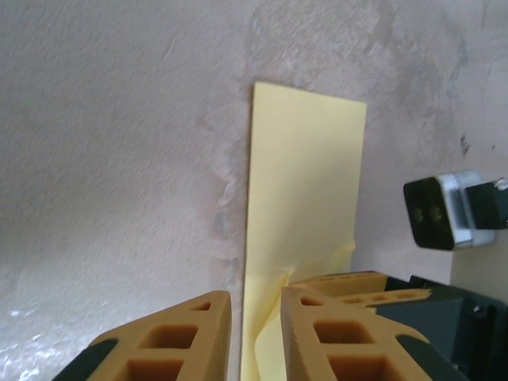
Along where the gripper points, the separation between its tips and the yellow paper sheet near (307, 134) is 10.2 cm.
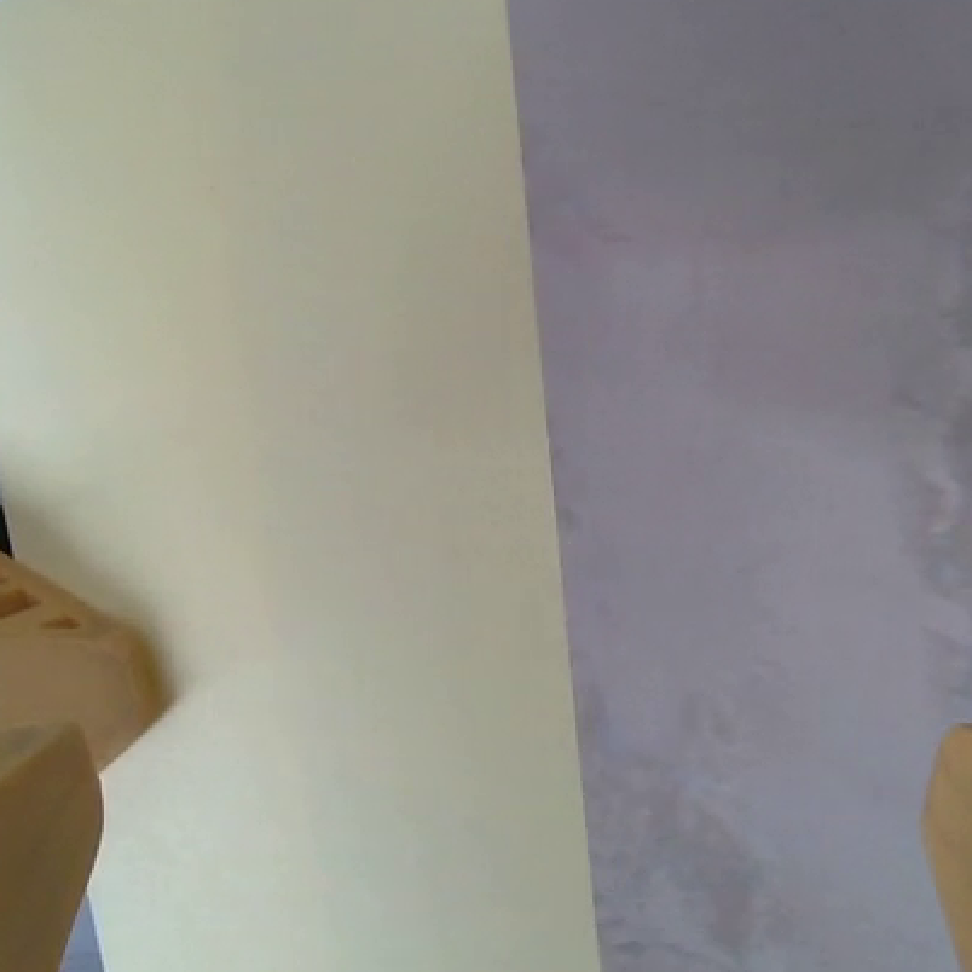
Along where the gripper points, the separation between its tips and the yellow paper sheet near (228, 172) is 6.6 cm.
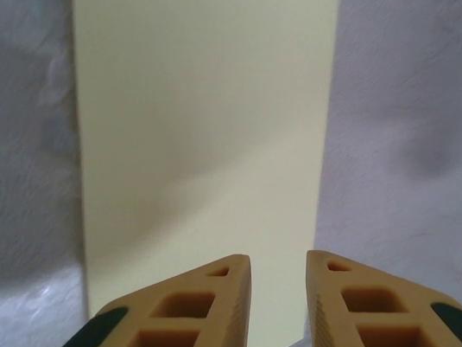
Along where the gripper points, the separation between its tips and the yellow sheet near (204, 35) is 4.0 cm.
